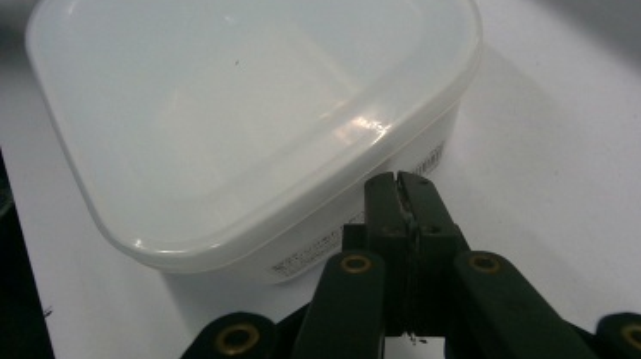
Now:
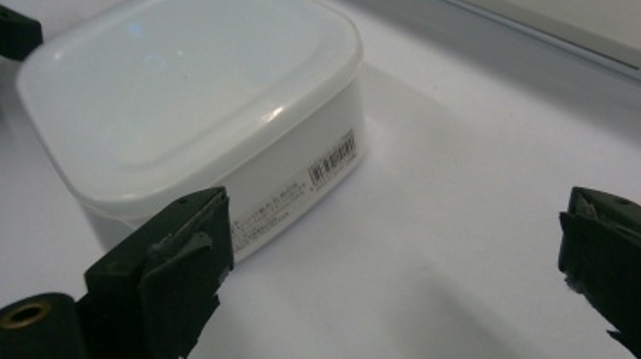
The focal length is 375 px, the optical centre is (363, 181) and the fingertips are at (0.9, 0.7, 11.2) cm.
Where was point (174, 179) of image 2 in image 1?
[235, 229]
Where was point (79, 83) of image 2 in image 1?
[102, 55]
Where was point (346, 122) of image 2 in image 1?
[440, 137]
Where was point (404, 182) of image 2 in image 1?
[489, 197]
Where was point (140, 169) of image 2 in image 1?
[188, 209]
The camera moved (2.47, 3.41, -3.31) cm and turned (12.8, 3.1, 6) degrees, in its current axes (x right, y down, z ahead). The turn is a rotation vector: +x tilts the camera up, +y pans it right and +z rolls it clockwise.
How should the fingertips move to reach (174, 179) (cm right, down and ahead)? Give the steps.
Match in image 1: (235, 229)
Lens distortion: small
With the camera's turn undone = (235, 229) rotated by (-12.8, -3.1, -6) degrees = (214, 336)
Disparity in y = 336 - 179 = 157 px
Pixels from centre = 336 - 181 = 155 px
Depth = (focal length · move down - pixels from centre · move ahead) / disparity = (375 · 3.41 - 155 · (-3.31)) / 157 = (1278.75 - (-513.05)) / 157 = 1791.8 / 157 = 11.4 cm
Right of the camera = (x - centre x) · depth / focal length = (174 - 363) · 11.4 / 375 = -5.7 cm
Down from the camera = (y - centre y) · depth / focal length = (179 - 181) · 11.4 / 375 = -0.1 cm
Offset = (right, down, depth) - fingertips = (-5.7, -0.1, 11.4) - (0.9, 0.7, 11.2) = (-6.6, -0.8, 0.2) cm
If I closed now, would that point be between the fingertips? no
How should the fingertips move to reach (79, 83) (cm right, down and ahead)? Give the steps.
Match in image 1: (102, 55)
Lens distortion: small
With the camera's turn undone = (102, 55) rotated by (-12.8, -3.1, -6) degrees = (75, 168)
Disparity in y = 168 - 83 = 85 px
Pixels from centre = 168 - 181 = -13 px
Depth = (focal length · move down - pixels from centre · move ahead) / disparity = (375 · 3.41 - (-13) · (-3.31)) / 85 = (1278.75 - 43.03) / 85 = 1235.72 / 85 = 14.5 cm
Right of the camera ≈ -11.1 cm
Down from the camera ≈ -3.9 cm
Offset = (right, down, depth) - fingertips = (-11.1, -3.9, 14.5) - (0.9, 0.7, 11.2) = (-12.0, -4.6, 3.3) cm
If I closed now, would that point be between the fingertips? no
